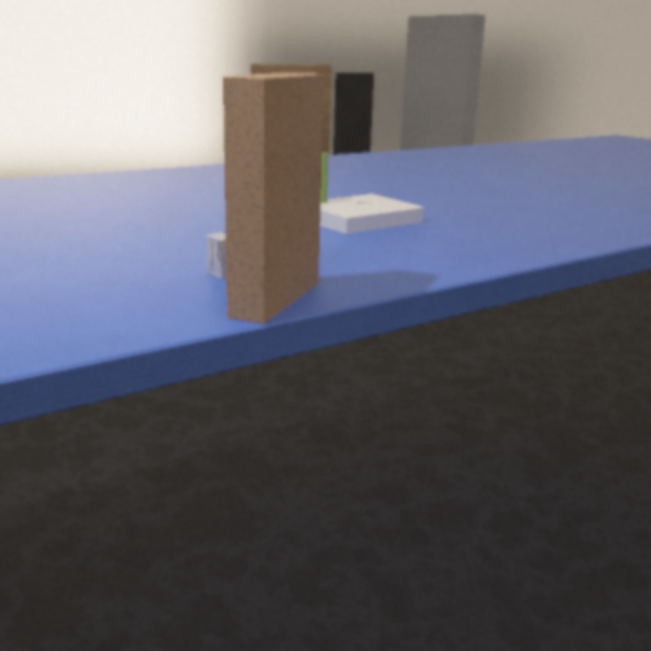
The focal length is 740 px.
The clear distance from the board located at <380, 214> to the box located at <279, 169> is 186 millimetres.
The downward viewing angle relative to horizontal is 20°.
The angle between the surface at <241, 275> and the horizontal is 90°.
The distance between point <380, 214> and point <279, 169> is 325 millimetres.
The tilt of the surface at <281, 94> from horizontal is 90°.
